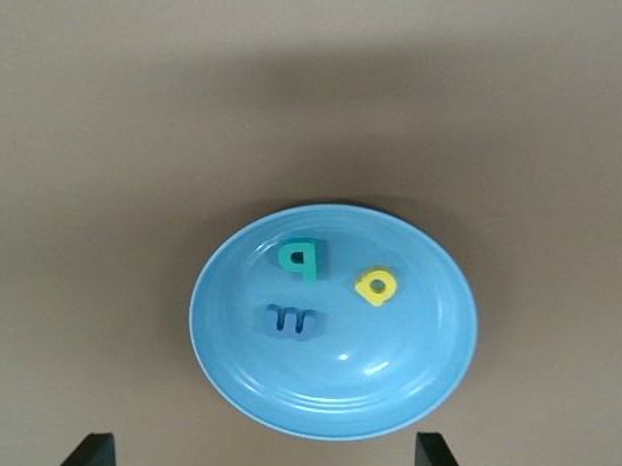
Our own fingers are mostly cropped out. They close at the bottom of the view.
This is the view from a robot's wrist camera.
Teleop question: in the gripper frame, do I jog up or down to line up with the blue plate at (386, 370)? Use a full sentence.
In the gripper's own frame, pointing straight at the blue plate at (386, 370) requires the gripper to move down.
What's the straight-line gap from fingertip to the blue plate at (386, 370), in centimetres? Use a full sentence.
The Euclidean distance from the gripper fingertips to the blue plate at (386, 370) is 23.5 cm.
